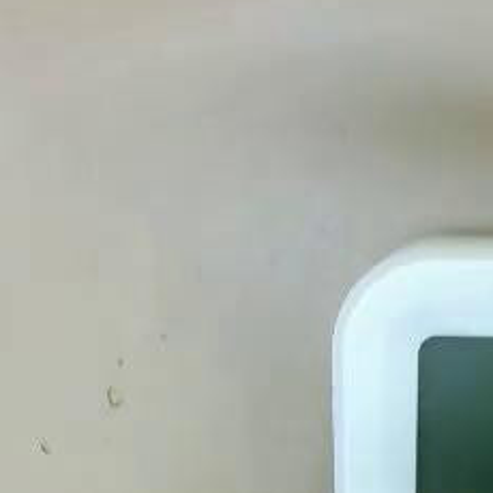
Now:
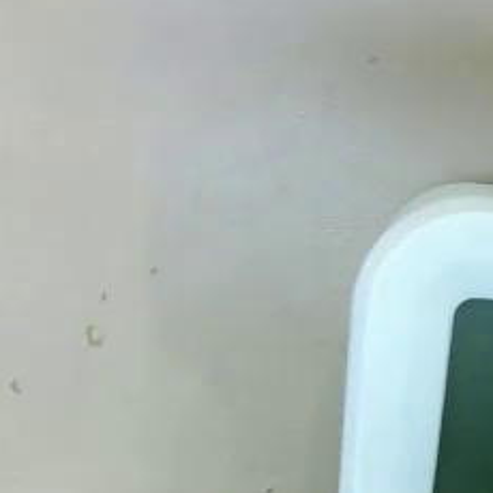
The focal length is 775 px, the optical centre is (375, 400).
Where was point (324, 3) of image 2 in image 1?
[298, 83]
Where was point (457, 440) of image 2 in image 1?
[434, 461]
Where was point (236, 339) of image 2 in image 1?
[241, 390]
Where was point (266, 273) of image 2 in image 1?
[264, 328]
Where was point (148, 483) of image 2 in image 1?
out of view
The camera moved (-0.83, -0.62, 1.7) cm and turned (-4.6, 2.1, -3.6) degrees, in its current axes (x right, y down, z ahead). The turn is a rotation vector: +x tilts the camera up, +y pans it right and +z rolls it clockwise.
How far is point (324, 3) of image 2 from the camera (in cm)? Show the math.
Match in image 1: (298, 83)
Lens distortion: too large to triangulate
Depth by eye ≈ 14.1 cm
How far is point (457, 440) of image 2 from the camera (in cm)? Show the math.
Match in image 1: (434, 461)
Lens distortion: small
Corrected for the turn = (434, 461) rotated by (4.6, -2.1, 3.6) degrees = (403, 401)
Parallax in x = 403 - 457 = -54 px
Pixels from centre = 403 - 375 = 28 px
Depth = (focal length * move right - pixels from centre * move ahead) / parallax = (775 * (-0.83) - 28 * 1.7) / (-54) = (-643.25 - 47.6) / (-54) = -690.85 / (-54) = 12.8 cm
